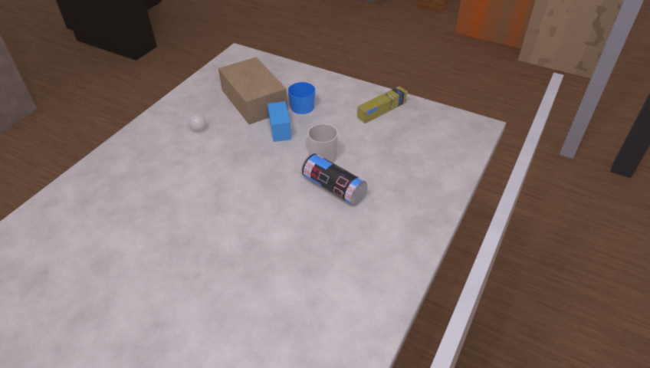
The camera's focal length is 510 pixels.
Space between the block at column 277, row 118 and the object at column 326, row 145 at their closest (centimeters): 6.1
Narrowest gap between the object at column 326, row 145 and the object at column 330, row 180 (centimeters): 0.6
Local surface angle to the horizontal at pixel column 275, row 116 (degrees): 0
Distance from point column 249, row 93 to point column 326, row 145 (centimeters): 24.7
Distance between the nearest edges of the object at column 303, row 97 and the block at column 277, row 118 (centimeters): 2.5
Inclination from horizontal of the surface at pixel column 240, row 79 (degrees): 0
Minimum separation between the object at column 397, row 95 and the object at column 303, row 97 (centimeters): 10.6
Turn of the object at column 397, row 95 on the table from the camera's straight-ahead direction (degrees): 53
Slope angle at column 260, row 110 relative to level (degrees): 90
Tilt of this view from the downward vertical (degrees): 45
